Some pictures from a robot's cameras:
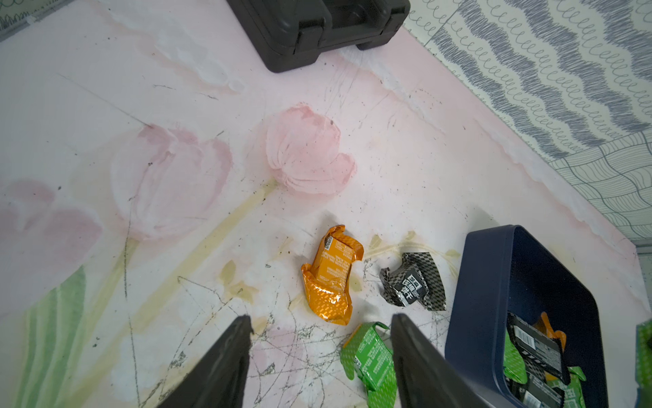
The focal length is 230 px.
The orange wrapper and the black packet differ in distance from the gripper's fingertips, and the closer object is the orange wrapper.
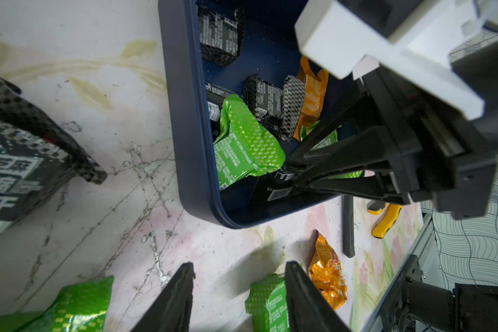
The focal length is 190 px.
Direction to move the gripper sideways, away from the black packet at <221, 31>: right.
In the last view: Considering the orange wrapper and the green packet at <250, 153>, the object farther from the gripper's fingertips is the orange wrapper.
